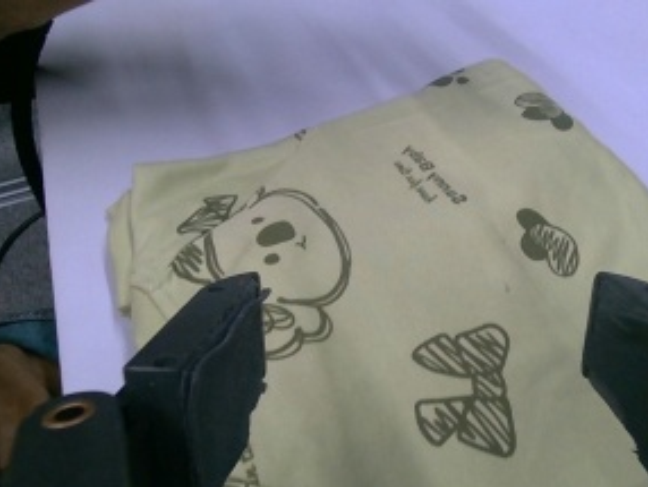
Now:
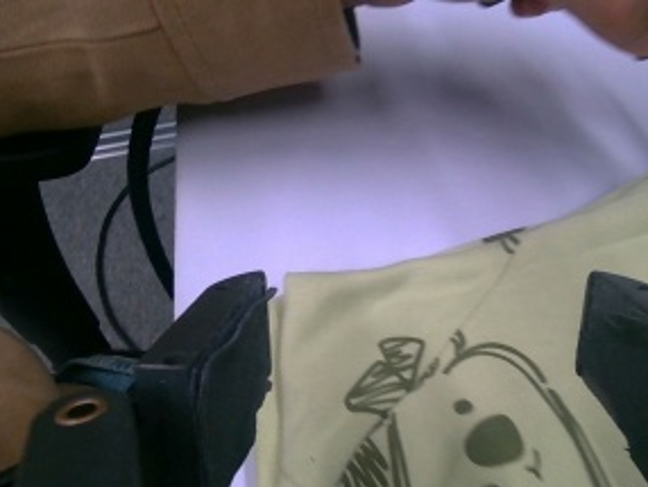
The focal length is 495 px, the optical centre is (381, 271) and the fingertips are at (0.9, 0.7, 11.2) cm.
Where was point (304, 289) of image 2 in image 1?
[146, 173]
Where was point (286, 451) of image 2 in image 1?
[136, 259]
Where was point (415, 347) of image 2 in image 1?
[230, 199]
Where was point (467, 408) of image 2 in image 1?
[261, 219]
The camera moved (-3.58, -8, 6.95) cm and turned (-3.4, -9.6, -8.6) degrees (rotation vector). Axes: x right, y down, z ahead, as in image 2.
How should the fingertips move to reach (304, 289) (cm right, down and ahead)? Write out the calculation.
Match in image 1: (146, 173)
Lens distortion: small
Corrected for the turn = (146, 173) rotated by (3.4, 9.6, 8.6) degrees = (256, 122)
Disparity in y = 122 - 289 = -167 px
Pixels from centre = 122 - 271 = -149 px
Depth = (focal length · move down - pixels from centre · move ahead) / disparity = (495 · (-8) - (-149) · 6.95) / (-167) = (-3960 - (-1035.55)) / (-167) = -2924.45 / (-167) = 17.5 cm
Right of the camera = (x - centre x) · depth / focal length = (304 - 381) · 17.5 / 495 = -2.7 cm
Down from the camera = (y - centre y) · depth / focal length = (289 - 271) · 17.5 / 495 = 0.6 cm
From the fingertips = (right, down, depth) - fingertips = (-2.7, 0.6, 17.5) - (0.9, 0.7, 11.2) = (-3.6, -0.1, 6.3) cm
Would the fingertips close on that exact spot? no
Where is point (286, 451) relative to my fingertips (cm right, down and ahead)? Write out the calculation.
Match in image 1: (136, 259)
Lens distortion: small
Corrected for the turn = (136, 259) rotated by (3.4, 9.6, 8.6) degrees = (237, 203)
Disparity in y = 203 - 451 = -248 px
Pixels from centre = 203 - 271 = -68 px
Depth = (focal length · move down - pixels from centre · move ahead) / disparity = (495 · (-8) - (-68) · 6.95) / (-248) = (-3960 - (-472.6)) / (-248) = -3487.4 / (-248) = 14.1 cm
Right of the camera = (x - centre x) · depth / focal length = (286 - 381) · 14.1 / 495 = -2.7 cm
Down from the camera = (y - centre y) · depth / focal length = (451 - 271) · 14.1 / 495 = 5.1 cm
From the fingertips = (right, down, depth) - fingertips = (-2.7, 5.1, 14.1) - (0.9, 0.7, 11.2) = (-3.6, 4.4, 2.9) cm
Would the fingertips close on that exact spot? no
